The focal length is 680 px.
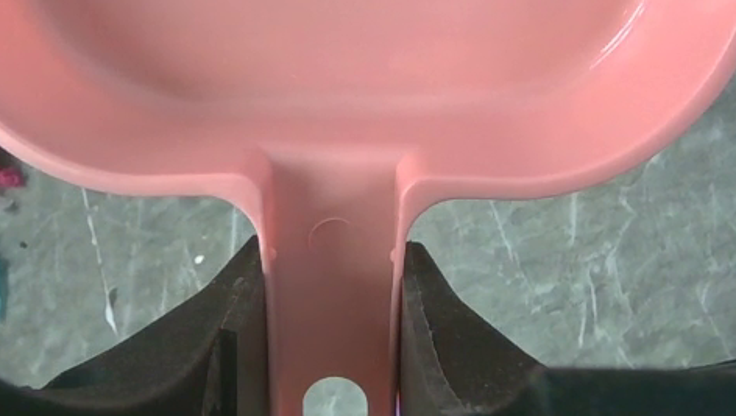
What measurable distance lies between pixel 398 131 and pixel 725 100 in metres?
0.28

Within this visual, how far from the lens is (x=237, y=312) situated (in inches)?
4.04

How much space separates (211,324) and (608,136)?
7.8 cm

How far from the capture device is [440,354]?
86 mm

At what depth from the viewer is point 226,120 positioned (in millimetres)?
134

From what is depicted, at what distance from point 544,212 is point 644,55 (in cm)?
25.7

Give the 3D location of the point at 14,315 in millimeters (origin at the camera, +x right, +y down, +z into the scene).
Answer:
(-273, 83, 525)

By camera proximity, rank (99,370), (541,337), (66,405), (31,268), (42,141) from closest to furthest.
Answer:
1. (66,405)
2. (99,370)
3. (42,141)
4. (541,337)
5. (31,268)

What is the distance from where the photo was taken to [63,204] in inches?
19.95

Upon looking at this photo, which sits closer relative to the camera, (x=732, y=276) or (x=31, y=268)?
(x=732, y=276)

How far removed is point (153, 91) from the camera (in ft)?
0.45

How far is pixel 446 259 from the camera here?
1.313 feet

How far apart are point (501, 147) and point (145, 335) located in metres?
0.07

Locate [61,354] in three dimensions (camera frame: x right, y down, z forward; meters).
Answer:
(-0.229, 0.109, 0.509)

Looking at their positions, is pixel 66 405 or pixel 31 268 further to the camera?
pixel 31 268

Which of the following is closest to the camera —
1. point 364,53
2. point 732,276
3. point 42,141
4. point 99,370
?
point 99,370

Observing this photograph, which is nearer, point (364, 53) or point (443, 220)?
point (364, 53)

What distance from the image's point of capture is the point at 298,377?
13.5 centimetres

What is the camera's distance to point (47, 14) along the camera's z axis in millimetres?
128

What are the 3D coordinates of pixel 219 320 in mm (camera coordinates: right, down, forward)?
(-22, 16, 99)

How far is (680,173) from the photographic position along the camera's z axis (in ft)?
1.16

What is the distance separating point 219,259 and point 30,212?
0.17m
